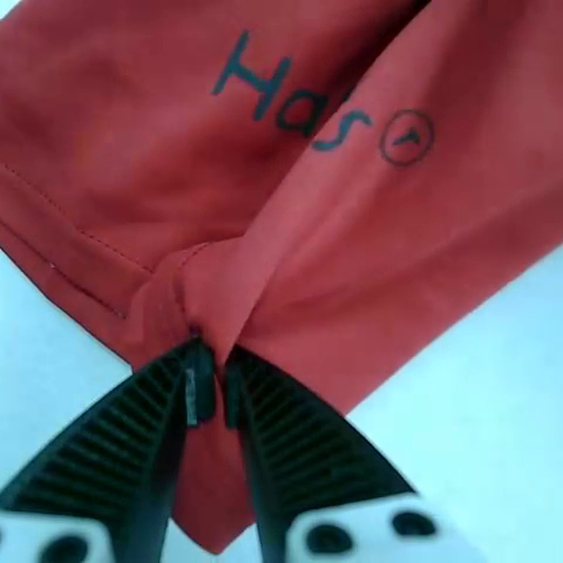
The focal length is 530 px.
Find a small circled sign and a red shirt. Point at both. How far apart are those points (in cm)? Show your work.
Small circled sign: pixel (408, 137), depth ~ 13.7 cm
Red shirt: pixel (79, 151), depth ~ 16.7 cm
Offset in the image plane ~ 9.4 cm
Depth offset = 16.7 - 13.7 = 3.0 cm
Distance = sqrt(offset in the image plane**2 + depth offset**2) = sqrt(9.4**2 + 3.0**2) = 9.9 cm
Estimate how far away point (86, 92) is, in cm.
16.1
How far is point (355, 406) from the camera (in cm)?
14.8
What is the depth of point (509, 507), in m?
0.144
